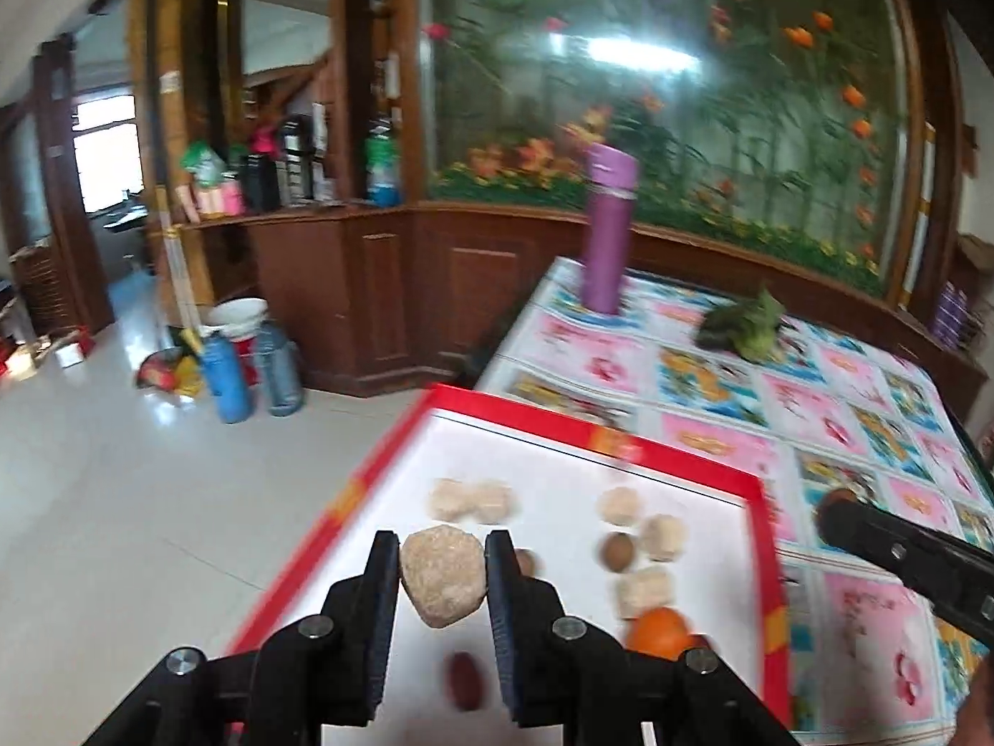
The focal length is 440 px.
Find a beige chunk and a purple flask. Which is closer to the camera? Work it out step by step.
Beige chunk: at (441, 562), depth: about 11.4 cm
Purple flask: at (612, 167), depth: about 42.3 cm
Depths: 11.4 < 42.3
Closer: beige chunk
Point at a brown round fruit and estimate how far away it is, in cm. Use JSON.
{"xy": [465, 681], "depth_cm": 17.0}
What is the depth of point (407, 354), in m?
1.676
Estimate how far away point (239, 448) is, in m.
1.488
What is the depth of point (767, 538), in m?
0.221
